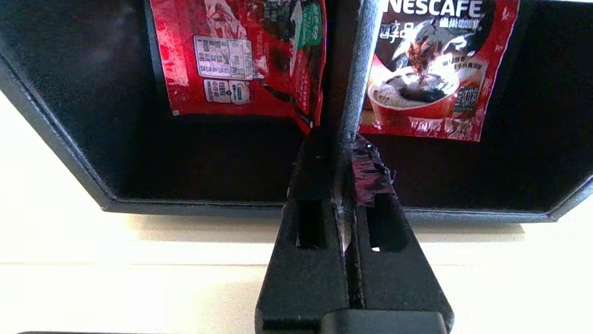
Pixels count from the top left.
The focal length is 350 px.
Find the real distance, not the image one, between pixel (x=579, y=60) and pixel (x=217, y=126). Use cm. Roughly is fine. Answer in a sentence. Going straight from pixel (x=579, y=60) to pixel (x=217, y=126) covers 17 centimetres.
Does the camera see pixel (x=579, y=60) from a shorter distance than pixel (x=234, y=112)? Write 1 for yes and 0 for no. 1
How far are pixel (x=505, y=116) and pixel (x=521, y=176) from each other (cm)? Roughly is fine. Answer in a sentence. distance from pixel (x=505, y=116) to pixel (x=521, y=176) is roughly 3 centimetres
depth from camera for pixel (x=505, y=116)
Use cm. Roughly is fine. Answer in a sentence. The estimated depth of pixel (x=505, y=116) from the camera is 19 centimetres.
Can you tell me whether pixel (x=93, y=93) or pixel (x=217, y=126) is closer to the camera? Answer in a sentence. In the depth comparison of pixel (x=93, y=93) and pixel (x=217, y=126), the closer one is pixel (x=93, y=93).
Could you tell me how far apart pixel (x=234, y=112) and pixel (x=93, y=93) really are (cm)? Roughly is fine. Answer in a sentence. As the crow flies, pixel (x=234, y=112) to pixel (x=93, y=93) is 7 centimetres.
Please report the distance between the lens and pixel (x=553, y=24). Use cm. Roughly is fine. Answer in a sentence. The camera sees pixel (x=553, y=24) at a depth of 15 centimetres.
